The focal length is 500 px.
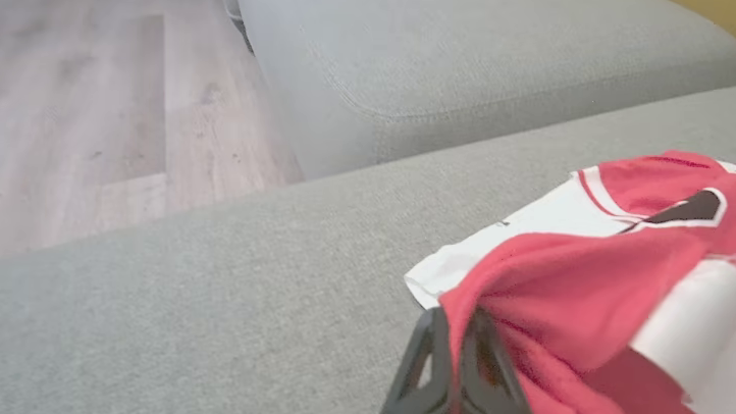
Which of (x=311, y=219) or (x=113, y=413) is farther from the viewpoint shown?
(x=311, y=219)

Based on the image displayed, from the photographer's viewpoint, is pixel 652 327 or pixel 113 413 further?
pixel 113 413

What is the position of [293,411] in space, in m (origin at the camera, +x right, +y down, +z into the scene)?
(-0.030, 0.081, 0.194)

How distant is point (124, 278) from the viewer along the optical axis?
28.9cm

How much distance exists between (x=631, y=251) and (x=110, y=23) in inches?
91.44

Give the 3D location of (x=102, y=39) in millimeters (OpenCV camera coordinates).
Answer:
(-898, -566, 1954)

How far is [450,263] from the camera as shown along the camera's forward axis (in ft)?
0.76

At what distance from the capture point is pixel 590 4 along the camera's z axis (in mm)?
656

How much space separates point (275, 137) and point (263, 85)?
1.035 ft

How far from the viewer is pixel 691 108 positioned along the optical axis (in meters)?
0.39

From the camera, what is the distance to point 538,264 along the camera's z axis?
0.309 ft

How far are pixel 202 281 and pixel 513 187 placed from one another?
0.19 meters

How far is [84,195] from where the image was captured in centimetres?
111.3

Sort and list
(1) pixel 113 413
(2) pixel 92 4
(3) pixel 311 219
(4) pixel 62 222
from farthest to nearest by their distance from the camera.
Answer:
(2) pixel 92 4, (4) pixel 62 222, (3) pixel 311 219, (1) pixel 113 413

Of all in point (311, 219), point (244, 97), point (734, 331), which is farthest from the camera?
point (244, 97)

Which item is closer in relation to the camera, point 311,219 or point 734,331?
point 734,331

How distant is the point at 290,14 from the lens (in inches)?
32.13

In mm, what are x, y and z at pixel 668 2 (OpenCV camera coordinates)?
(439, -304, 710)

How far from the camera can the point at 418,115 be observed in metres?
0.51

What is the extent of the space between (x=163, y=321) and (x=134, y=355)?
0.02m

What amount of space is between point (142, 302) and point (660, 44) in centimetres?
61.0

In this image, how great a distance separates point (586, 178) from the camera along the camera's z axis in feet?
0.88

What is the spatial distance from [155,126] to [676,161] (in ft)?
4.23
